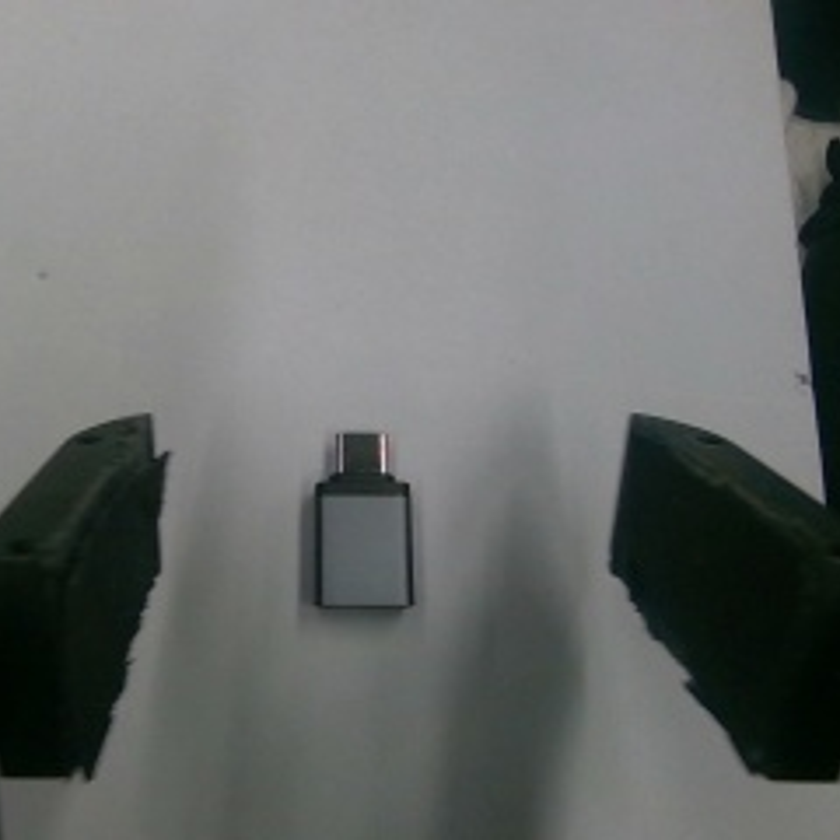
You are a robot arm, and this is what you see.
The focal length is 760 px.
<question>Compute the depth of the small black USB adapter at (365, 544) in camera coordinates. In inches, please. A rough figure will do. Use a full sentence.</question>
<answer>Seen from the camera, the small black USB adapter at (365, 544) lies at a depth of 4 in.</answer>
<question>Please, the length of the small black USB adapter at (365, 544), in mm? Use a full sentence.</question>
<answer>In the real world, the longest dimension of the small black USB adapter at (365, 544) is about 27 mm.</answer>
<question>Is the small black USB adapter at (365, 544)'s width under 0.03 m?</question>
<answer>Yep.</answer>
